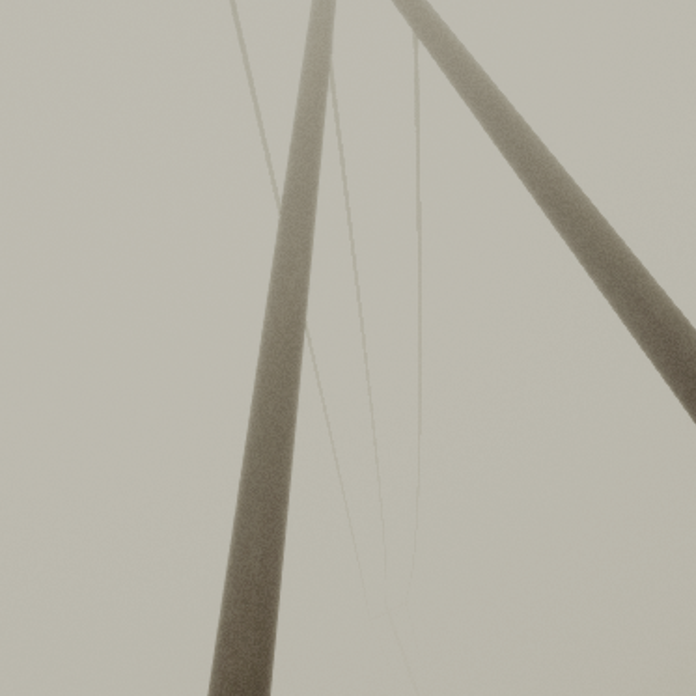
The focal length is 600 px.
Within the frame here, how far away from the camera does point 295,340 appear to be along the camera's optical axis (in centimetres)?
339

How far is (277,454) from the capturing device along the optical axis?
3007 millimetres

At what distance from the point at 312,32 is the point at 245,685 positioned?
475 centimetres

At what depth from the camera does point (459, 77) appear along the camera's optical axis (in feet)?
14.0

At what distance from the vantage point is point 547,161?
3572 millimetres

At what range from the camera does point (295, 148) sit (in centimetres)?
422

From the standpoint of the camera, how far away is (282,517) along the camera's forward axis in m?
2.90

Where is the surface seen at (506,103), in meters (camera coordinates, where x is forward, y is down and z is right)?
(3.96, -1.68, 1.09)

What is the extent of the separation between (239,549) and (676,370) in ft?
7.19

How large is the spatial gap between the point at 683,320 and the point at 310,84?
3.23 m

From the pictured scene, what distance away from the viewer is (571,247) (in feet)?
10.9

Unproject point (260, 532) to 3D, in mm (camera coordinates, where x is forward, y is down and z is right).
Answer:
(2794, 836, -393)

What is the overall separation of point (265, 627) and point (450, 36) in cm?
424

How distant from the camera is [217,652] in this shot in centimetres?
259

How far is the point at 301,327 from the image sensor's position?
347cm
